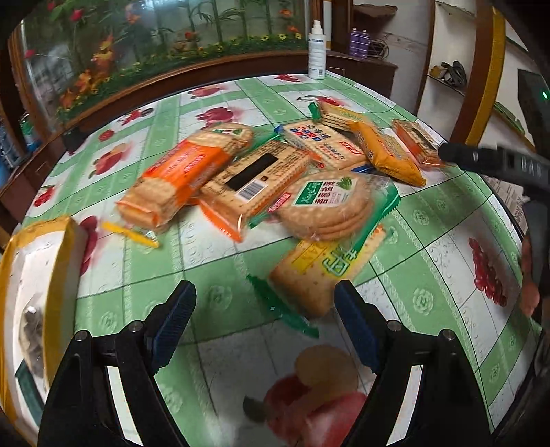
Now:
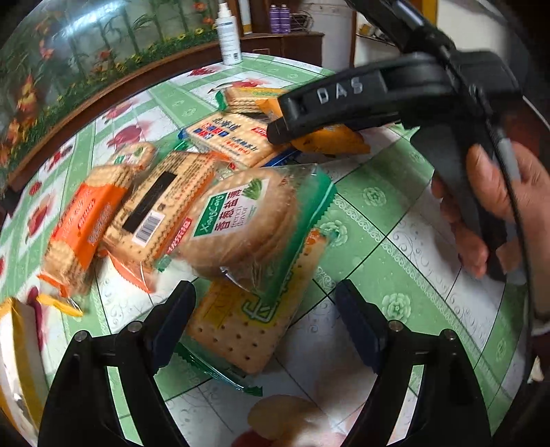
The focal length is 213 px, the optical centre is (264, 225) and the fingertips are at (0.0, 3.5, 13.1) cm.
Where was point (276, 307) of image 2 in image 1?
[346, 268]
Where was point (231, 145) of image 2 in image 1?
[324, 150]
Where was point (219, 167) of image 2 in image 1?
[309, 164]
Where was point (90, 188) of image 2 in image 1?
[197, 146]
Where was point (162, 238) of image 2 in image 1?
[261, 202]
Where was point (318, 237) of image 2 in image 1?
[381, 229]
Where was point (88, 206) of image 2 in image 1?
[196, 158]
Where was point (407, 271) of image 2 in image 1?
[435, 276]
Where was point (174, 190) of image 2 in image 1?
[276, 169]
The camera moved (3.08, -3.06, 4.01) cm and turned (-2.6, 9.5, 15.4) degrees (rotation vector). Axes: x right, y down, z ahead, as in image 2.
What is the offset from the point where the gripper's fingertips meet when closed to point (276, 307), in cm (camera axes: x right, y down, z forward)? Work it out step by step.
In image 1: (346, 268)
Lens distortion: small
Without the rotation = (346, 268) rotated by (2.6, -9.5, -15.4) degrees = (314, 239)
Shift in y = 239 - 307 = -68 px
Pixels from centre = 239 - 225 = 14 px
Depth = (focal length * move down - pixels from centre * move ahead) / shift = (213 * (-3.06) - 14 * 4.01) / (-68) = (-651.78 - 56.14) / (-68) = -707.92 / (-68) = 10.4 cm
Right of the camera ≈ 0.6 cm
Down from the camera ≈ 4.2 cm
From the fingertips = (right, down, depth) - fingertips = (0.6, 4.2, 10.4) - (0.0, 3.5, 13.1) = (0.6, 0.7, -2.7) cm
Between the fingers? maybe
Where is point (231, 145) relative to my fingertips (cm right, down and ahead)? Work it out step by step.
In image 1: (324, 150)
Lens distortion: too large to triangulate
Depth by eye ≈ 16.8 cm
Right of the camera ≈ -2.8 cm
Down from the camera ≈ -6.7 cm
From the fingertips = (right, down, depth) - fingertips = (-2.8, -6.7, 16.8) - (0.0, 3.5, 13.1) = (-2.8, -10.2, 3.7) cm
Between the fingers? no
